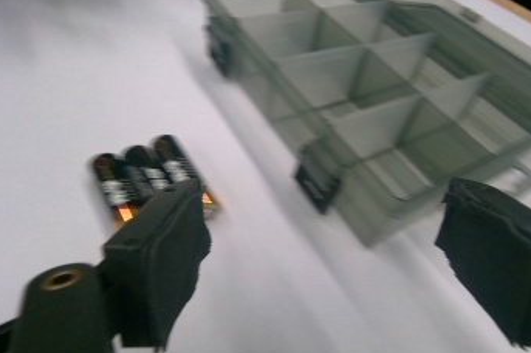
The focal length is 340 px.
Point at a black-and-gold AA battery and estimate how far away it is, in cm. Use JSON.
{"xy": [109, 164], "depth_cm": 15.5}
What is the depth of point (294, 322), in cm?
13.8
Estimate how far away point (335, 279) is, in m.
0.15
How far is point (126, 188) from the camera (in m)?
0.15
